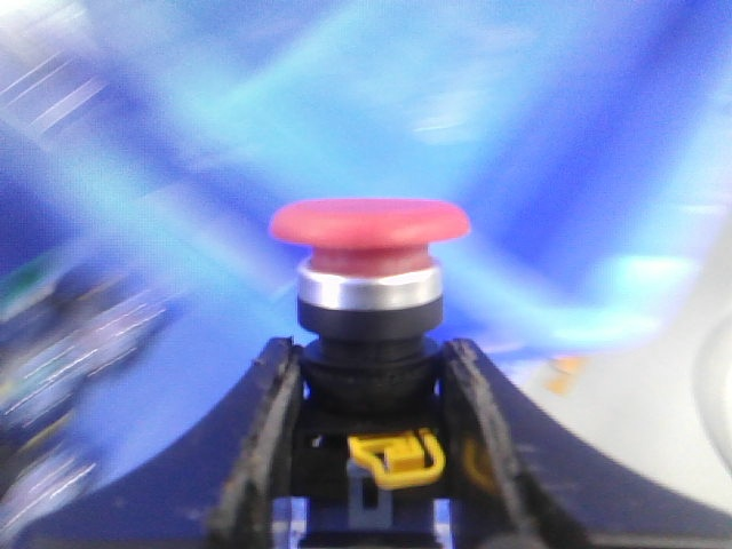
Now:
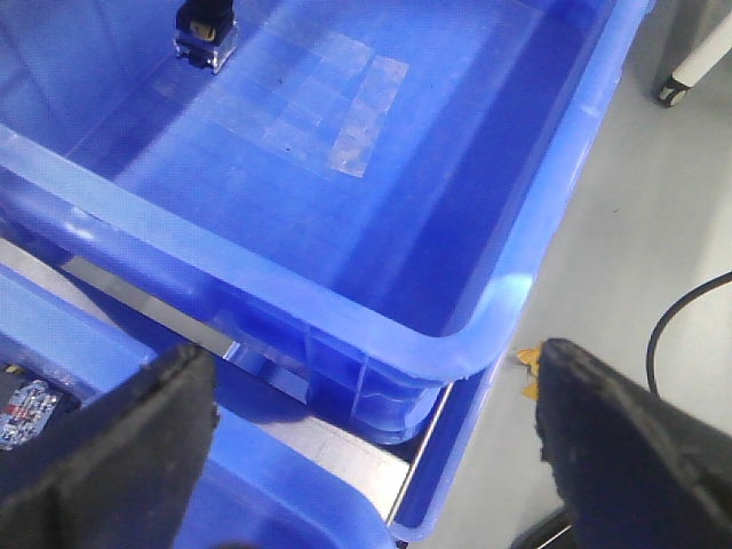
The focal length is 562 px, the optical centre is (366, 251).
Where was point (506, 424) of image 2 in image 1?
hidden
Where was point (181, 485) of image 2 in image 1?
on the gripper
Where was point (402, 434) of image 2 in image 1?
hidden
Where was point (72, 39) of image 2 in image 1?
out of view
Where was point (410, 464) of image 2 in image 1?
hidden
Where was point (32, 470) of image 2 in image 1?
on the gripper
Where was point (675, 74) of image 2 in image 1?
out of view
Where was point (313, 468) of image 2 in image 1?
hidden
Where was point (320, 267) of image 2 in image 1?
hidden
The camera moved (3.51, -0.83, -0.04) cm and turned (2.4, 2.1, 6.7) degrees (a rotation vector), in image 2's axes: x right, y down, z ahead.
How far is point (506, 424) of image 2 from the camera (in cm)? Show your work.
In image 1: hidden, so can't triangulate
Depth ≈ 110.3 cm
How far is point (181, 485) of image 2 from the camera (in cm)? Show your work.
In image 1: it moves with the camera, so can't triangulate
Depth ≈ 10.1 cm
